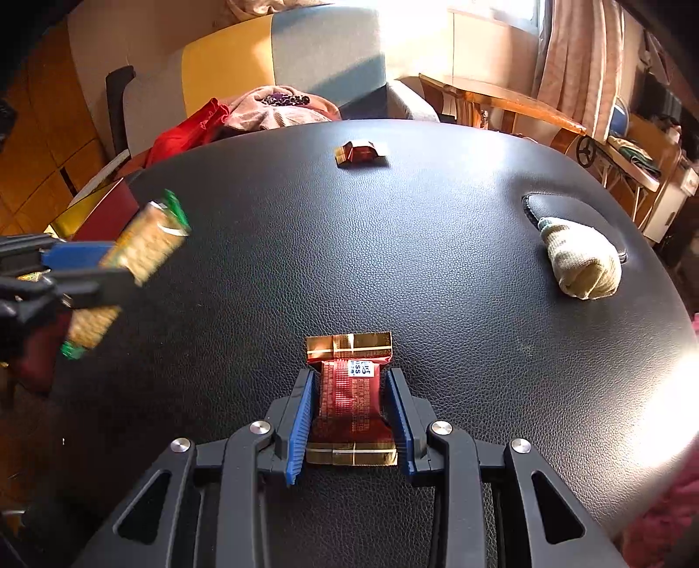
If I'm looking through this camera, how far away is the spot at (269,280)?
Approx. 0.174 meters

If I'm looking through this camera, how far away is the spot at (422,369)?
Approx. 0.132 meters

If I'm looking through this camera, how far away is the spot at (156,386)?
Approx. 0.131 meters

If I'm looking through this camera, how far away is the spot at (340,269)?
Approx. 0.175 meters

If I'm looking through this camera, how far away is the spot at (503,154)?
Approx. 0.296 meters

